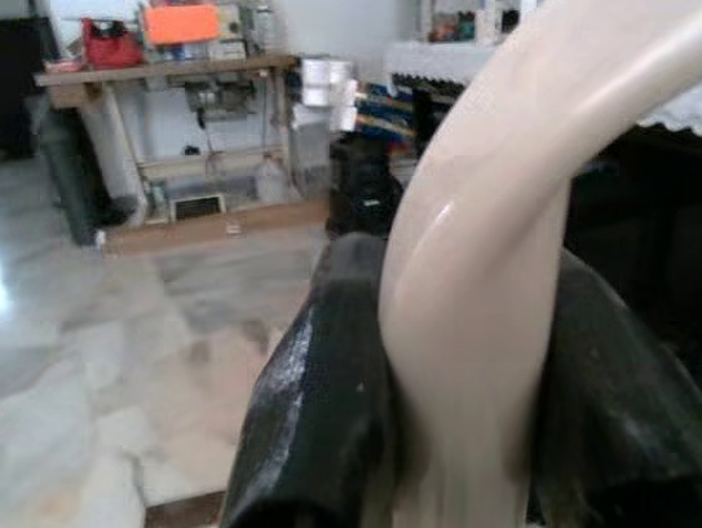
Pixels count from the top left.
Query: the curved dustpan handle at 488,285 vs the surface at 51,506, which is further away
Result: surface at 51,506
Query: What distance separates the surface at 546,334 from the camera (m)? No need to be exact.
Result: 0.06
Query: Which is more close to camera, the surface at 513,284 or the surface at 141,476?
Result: surface at 513,284
